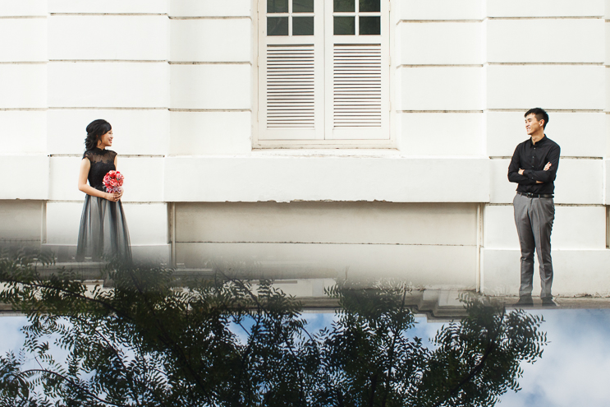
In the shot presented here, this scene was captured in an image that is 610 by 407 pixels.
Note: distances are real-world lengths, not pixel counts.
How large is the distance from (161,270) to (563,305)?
893 millimetres

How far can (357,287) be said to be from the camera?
47.9 inches

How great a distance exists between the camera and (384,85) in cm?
790

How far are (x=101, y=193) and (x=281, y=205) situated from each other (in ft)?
6.47

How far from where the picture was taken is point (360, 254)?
757cm

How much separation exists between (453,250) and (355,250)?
1.11 m

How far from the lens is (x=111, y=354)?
115cm

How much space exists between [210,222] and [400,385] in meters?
6.58

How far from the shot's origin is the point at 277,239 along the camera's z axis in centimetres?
754

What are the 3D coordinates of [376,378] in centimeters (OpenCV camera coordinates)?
(12, 30, 113)

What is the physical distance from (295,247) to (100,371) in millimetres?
6324

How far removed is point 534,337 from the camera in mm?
1138

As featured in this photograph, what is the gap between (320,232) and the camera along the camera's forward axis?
7531 mm

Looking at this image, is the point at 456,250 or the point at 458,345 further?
the point at 456,250

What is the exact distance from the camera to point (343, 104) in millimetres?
7983

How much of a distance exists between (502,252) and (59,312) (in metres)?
6.55

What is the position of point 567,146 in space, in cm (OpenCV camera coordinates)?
(290, -62, 717)

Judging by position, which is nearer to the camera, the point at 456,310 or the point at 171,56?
the point at 456,310

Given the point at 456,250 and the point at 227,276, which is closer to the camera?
the point at 227,276

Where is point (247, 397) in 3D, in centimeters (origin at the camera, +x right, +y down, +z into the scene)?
(-9, 32, 113)

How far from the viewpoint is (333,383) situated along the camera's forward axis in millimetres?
1132
